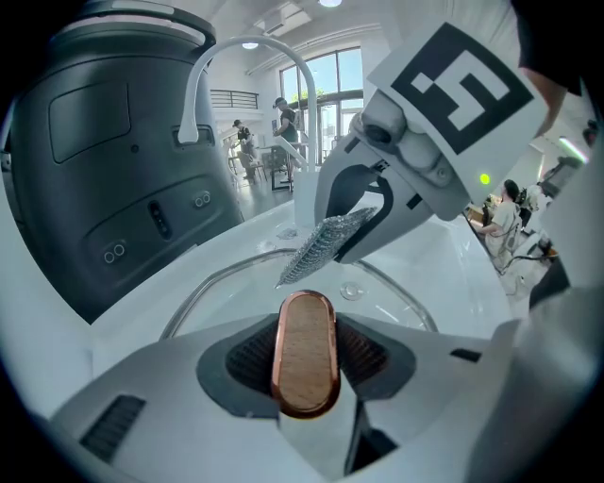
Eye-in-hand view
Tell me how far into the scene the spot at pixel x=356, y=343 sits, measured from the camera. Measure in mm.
Somewhere near 64 millimetres.
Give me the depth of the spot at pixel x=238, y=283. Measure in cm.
Somewhere near 18 centimetres.
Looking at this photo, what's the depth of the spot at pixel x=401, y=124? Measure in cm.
Around 6 centimetres.
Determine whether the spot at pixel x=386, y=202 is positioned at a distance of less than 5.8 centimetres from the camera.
No
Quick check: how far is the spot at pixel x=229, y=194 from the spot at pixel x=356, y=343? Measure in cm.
Roughly 48 centimetres in a straight line.
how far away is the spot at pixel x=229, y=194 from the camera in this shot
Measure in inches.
I'd say 16 inches.
